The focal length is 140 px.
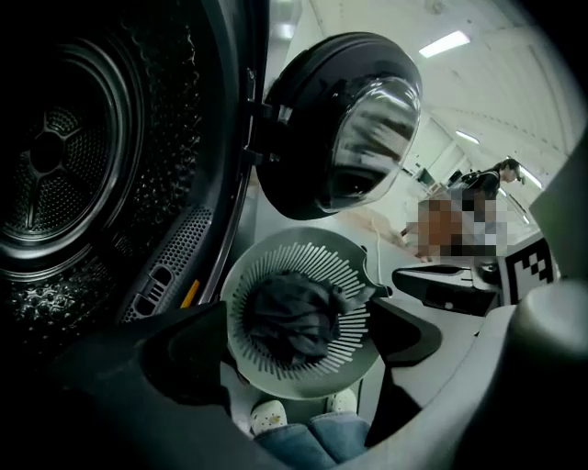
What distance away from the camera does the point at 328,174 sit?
8.01 inches

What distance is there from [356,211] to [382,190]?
84.4 centimetres

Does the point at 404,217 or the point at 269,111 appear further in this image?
the point at 404,217

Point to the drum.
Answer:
(65, 165)

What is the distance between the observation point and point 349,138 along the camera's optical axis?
0.578 ft

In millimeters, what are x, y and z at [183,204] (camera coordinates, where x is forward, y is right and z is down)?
(196, -195, -53)

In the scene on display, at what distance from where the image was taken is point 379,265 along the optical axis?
71.8 centimetres

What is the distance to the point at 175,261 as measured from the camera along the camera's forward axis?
0.17 m

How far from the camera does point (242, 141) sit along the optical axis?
16.6cm

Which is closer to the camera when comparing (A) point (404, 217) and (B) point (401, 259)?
(B) point (401, 259)

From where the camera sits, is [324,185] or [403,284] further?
[324,185]

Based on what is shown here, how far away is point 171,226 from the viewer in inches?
6.97

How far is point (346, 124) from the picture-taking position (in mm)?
155

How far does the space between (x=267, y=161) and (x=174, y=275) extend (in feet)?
0.74

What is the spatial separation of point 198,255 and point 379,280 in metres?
0.78

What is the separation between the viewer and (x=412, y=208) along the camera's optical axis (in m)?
2.22

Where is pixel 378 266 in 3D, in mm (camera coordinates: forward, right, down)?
(712, 463, 181)

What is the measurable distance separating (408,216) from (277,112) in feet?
8.46
